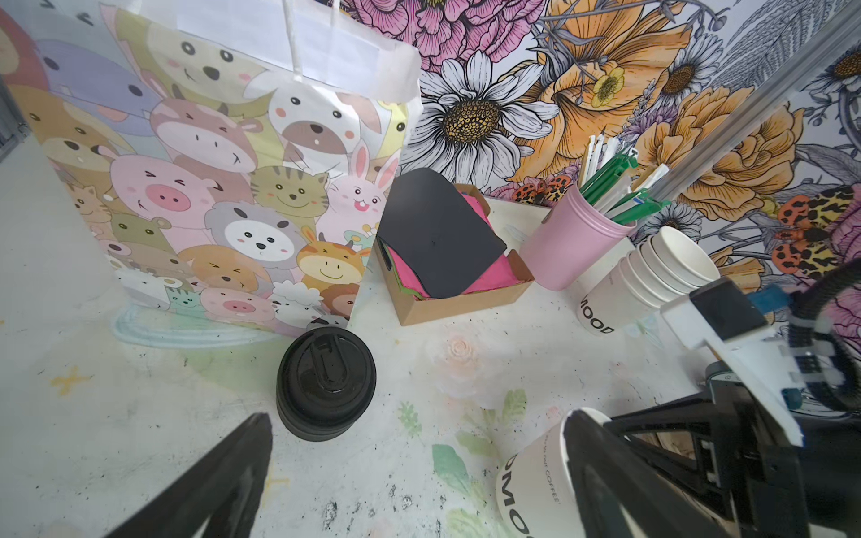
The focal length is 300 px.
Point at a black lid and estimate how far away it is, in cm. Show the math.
Location: (325, 381)
Edge pixels: (276, 383), (376, 383)
Size in pixels = 376 − 276 = 100 px
Real size ≈ 8.5 cm
Depth = focal length × real size / size in pixels = 300 × 8.5 / 100 = 25.5 cm
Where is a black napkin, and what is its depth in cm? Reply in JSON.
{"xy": [437, 238], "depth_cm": 43.2}
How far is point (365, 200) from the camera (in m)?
0.207
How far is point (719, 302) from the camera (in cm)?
20.2
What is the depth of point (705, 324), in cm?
20.4
